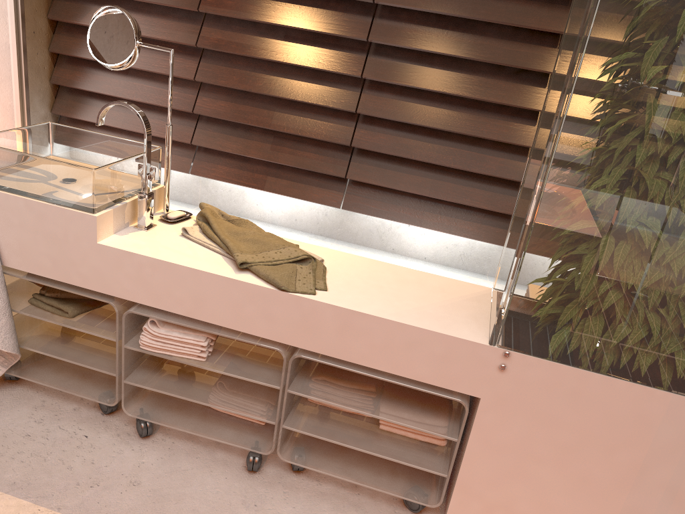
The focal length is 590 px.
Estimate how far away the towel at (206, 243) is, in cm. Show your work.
Edge pixels: (182, 227), (322, 261)
True size ~ 42.3 cm
Apparent size = sqrt((322 - 182)**2 + (261 - 227)**2) = 144 px
Depth = focal length * true size / apparent size = 590 * 42.3 / 144 = 173.3 cm
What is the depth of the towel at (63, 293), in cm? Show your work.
Edge pixels: (41, 286), (88, 298)
True size ~ 15.7 cm
Apparent size = sqrt((88 - 41)**2 + (298 - 286)**2) = 49 px
Depth = focal length * true size / apparent size = 590 * 15.7 / 49 = 189.0 cm
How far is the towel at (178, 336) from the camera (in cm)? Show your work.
Edge pixels: (142, 331), (212, 350)
True size ~ 21.8 cm
Apparent size = sqrt((212 - 142)**2 + (350 - 331)**2) = 73 px
Depth = focal length * true size / apparent size = 590 * 21.8 / 73 = 176.2 cm
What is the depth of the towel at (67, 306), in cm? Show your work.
Edge pixels: (29, 299), (102, 306)
True size ~ 23.2 cm
Apparent size = sqrt((102 - 29)**2 + (306 - 299)**2) = 73 px
Depth = focal length * true size / apparent size = 590 * 23.2 / 73 = 187.5 cm
